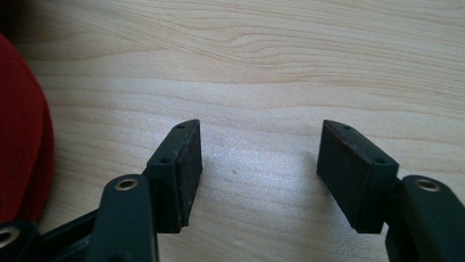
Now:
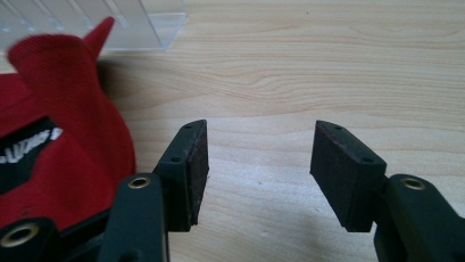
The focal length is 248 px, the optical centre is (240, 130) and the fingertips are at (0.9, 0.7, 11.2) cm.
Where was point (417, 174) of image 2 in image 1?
[424, 170]
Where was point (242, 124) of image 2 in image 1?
[213, 93]
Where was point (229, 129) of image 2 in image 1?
[195, 97]
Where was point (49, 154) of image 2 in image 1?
out of view
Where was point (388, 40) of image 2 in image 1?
[390, 7]
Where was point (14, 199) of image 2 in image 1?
out of view
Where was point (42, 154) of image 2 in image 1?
out of view
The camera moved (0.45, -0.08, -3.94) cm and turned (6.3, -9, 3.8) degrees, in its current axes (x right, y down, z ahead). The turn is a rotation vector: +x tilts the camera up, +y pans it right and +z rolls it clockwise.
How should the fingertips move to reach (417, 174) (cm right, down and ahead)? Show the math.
Same point in image 1: (424, 170)
Lens distortion: small
Without the rotation = (424, 170) rotated by (-6.3, 9, -3.8) degrees = (503, 191)
Shift in x = 503 − 417 = 86 px
Pixels from centre = 503 − 240 = 263 px
Depth = (focal length × move right − pixels from centre × move ahead) ÷ shift = (248 × 0.45 − 263 × (-3.94)) ÷ 86 = (111.6 − (-1036.22)) ÷ 86 = 1147.82 ÷ 86 = 13.3 cm
Right of the camera = (x − centre x) × depth ÷ focal length = (417 − 240) × 13.3 ÷ 248 = 9.5 cm
Down from the camera = (y − centre y) × depth ÷ focal length = (174 − 130) × 13.3 ÷ 248 = 2.4 cm
Offset = (right, down, depth) − fingertips = (9.5, 2.4, 13.3) − (0.9, 0.7, 11.2) = (8.6, 1.7, 2.1) cm
Between the fingers? no
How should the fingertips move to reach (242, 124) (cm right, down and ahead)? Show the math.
Same point in image 1: (213, 93)
Lens distortion: small
Without the rotation = (213, 93) rotated by (-6.3, 9, -3.8) degrees = (251, 121)
Shift in x = 251 − 242 = 9 px, too small to triangulate
Depth by eye ≈ 17.3 cm
Right of the camera = (x − centre x) × depth ÷ focal length = (242 − 240) × 17.3 ÷ 248 = 0.1 cm
Down from the camera = (y − centre y) × depth ÷ focal length = (124 − 130) × 17.3 ÷ 248 = -0.4 cm
Offset = (right, down, depth) − fingertips = (0.1, -0.4, 17.3) − (0.9, 0.7, 11.2) = (-0.8, -1.1, 6.1) cm
Between the fingers? no
